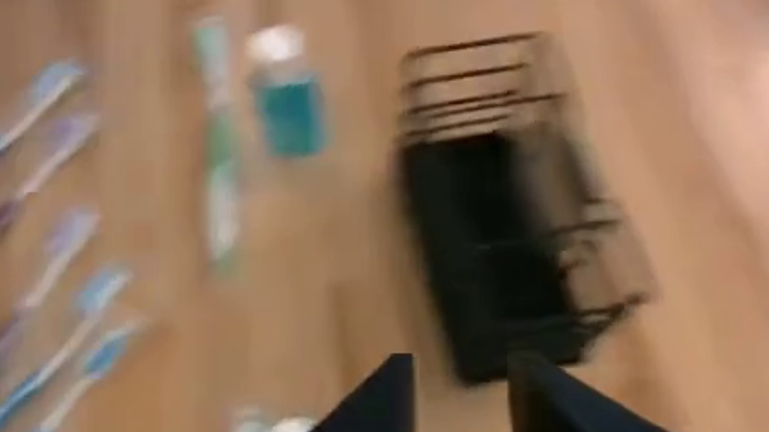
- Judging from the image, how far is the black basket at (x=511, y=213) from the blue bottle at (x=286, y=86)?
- Roughly 15 centimeters.
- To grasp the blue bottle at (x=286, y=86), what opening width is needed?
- Roughly 4 centimeters.
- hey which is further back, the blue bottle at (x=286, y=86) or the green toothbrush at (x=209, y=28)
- The green toothbrush.
